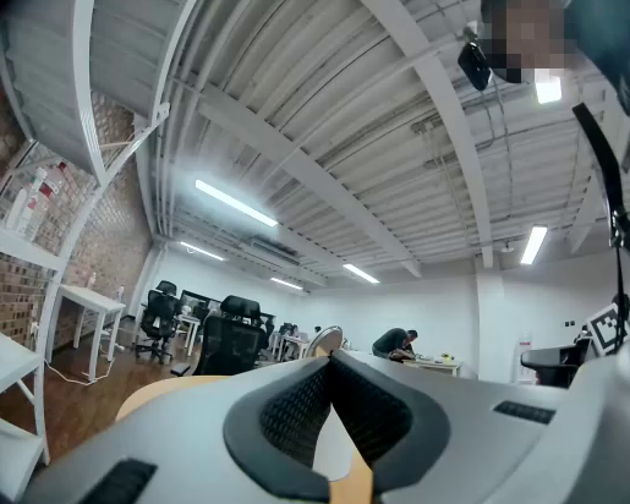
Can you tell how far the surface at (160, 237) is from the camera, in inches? 158.7 in
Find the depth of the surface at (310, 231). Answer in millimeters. 3715 mm
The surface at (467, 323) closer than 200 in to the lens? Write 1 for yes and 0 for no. 1
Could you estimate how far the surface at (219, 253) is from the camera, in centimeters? 463.5 cm
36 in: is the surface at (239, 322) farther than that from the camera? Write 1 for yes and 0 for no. 1
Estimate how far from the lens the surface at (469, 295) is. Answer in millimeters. 3021 mm
